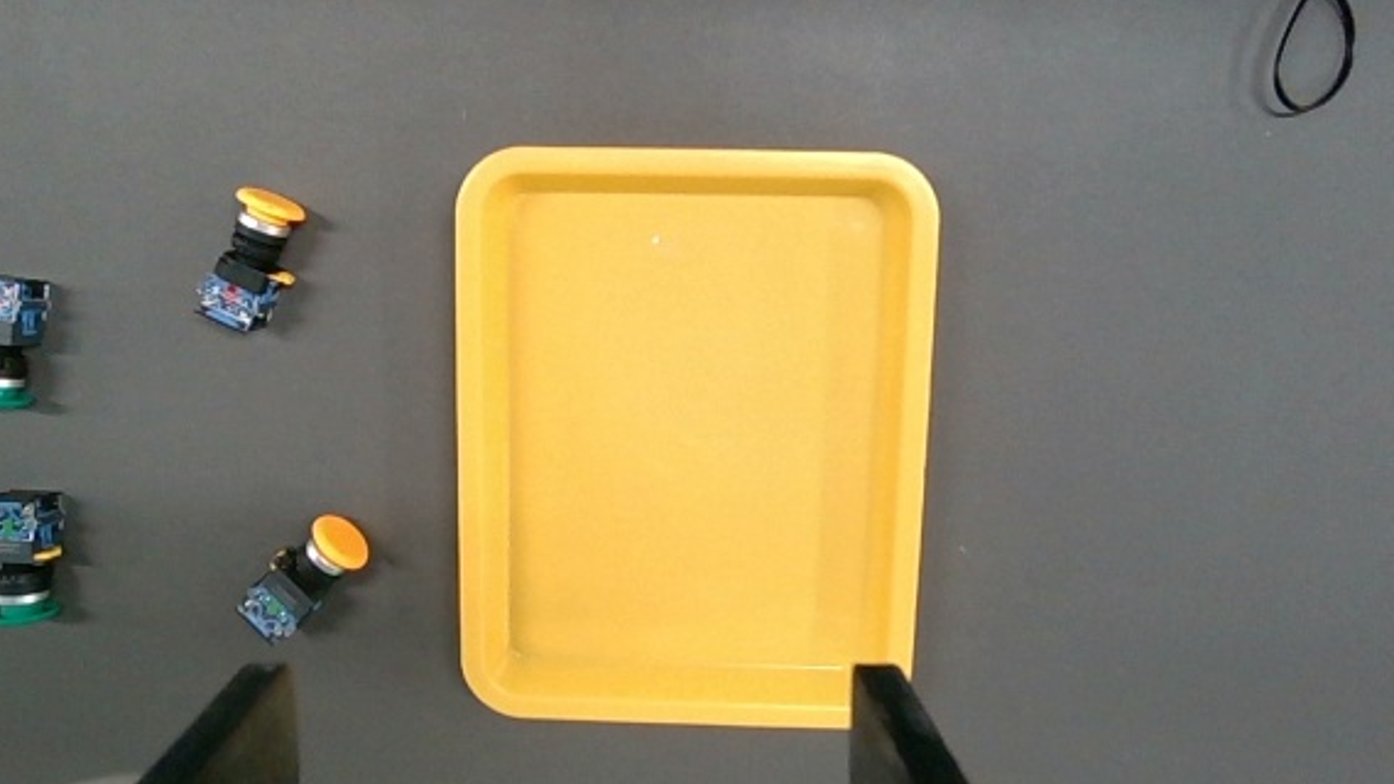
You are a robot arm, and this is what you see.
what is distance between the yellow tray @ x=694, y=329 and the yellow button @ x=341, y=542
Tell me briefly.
Around 24.6 cm.
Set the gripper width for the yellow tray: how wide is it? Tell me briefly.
I'd estimate 26.3 cm.
